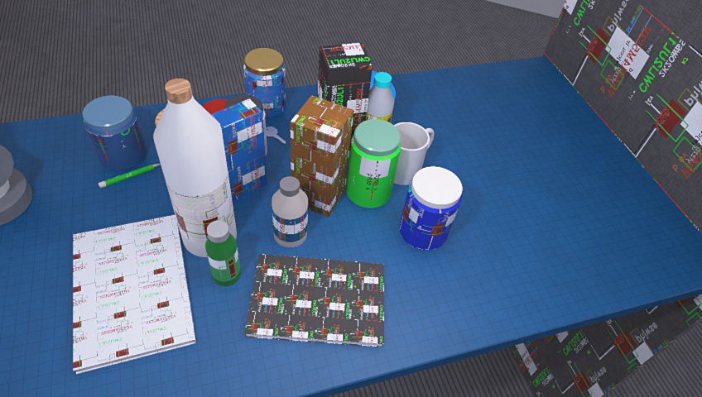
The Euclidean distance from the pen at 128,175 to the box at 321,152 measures 375 millimetres.
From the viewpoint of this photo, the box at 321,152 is 809 millimetres away.
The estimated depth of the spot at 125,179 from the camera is 936 millimetres.
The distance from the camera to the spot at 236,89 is 2478 millimetres.
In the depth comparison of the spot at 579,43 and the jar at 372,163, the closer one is the jar at 372,163.
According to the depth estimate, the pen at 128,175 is 937 millimetres from the camera.
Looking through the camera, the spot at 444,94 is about 1171 millimetres away.
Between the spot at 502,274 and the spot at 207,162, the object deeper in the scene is the spot at 502,274.
